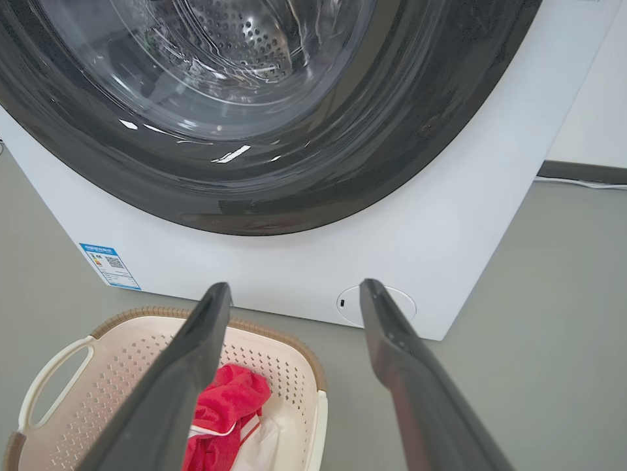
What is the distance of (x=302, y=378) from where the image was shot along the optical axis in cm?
37.0

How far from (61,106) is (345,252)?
36.9 centimetres

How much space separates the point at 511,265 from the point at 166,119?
68.6 centimetres

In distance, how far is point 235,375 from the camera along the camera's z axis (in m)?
0.420

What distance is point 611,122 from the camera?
0.843 m

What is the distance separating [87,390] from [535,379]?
0.649m

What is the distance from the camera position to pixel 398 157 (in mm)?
315

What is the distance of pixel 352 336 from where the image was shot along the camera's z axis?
0.556 meters

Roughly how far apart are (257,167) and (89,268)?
1.928ft

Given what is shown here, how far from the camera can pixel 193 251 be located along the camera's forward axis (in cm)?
48.7

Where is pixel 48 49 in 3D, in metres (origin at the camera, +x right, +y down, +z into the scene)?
(-0.264, -0.187, 0.307)

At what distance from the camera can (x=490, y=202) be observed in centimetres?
35.4

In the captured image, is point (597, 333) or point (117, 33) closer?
point (117, 33)

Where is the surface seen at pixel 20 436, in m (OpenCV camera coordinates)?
(-0.304, 0.208, 0.286)

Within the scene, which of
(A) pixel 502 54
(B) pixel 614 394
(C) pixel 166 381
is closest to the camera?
(C) pixel 166 381

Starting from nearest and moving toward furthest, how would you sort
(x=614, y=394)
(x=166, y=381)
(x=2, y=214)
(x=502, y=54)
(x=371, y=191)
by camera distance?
(x=166, y=381) → (x=502, y=54) → (x=371, y=191) → (x=614, y=394) → (x=2, y=214)

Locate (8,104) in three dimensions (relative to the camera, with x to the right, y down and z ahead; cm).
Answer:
(-32.5, -14.1, 32.0)

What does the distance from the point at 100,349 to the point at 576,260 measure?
2.935 feet

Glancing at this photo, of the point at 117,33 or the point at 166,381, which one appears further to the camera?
the point at 117,33

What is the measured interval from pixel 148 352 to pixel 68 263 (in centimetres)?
43.8

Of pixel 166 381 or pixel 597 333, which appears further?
pixel 597 333

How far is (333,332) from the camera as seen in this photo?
0.561 metres

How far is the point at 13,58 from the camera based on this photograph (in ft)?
0.983
